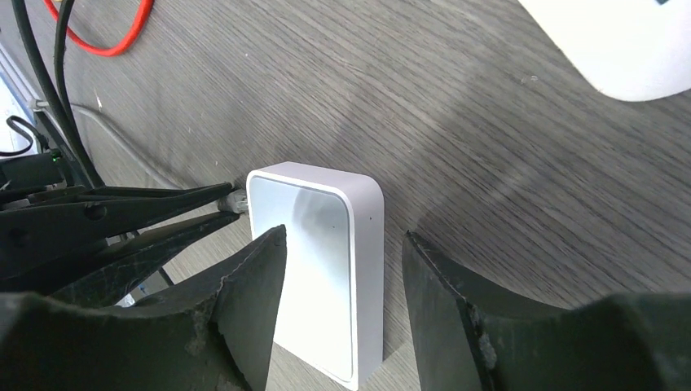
Sorting by position in the frame with the highest in the image listed first, which of the plug at (236, 199) or the switch at (326, 261) comes first?

the plug

If you stood opposite the camera facing the lens, which side is the plug at (236, 199) on, left or right?

right

